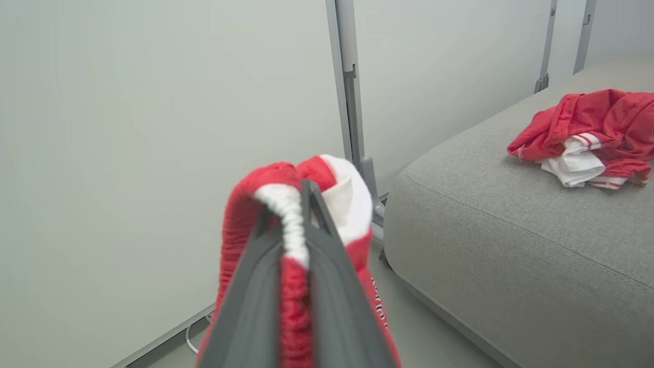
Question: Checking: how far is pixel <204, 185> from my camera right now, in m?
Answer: 0.610

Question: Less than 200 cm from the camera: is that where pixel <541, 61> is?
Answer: yes

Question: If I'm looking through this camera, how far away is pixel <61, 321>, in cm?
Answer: 52.3

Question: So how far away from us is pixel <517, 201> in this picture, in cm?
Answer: 45.2

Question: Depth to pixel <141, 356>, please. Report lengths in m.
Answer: 0.656

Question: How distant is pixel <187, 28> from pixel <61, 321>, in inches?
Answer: 23.1

